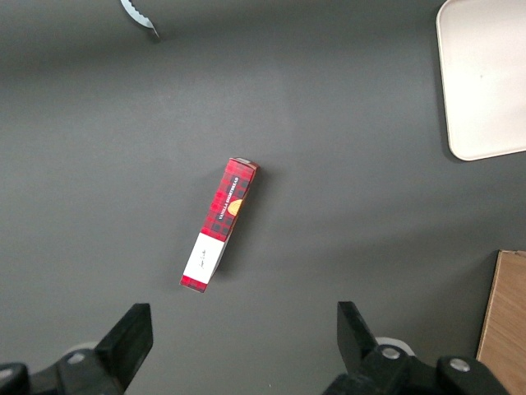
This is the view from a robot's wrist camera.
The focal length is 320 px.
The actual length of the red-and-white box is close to 22.1cm.
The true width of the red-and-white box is 4.4cm.
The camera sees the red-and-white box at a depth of 48.4cm.
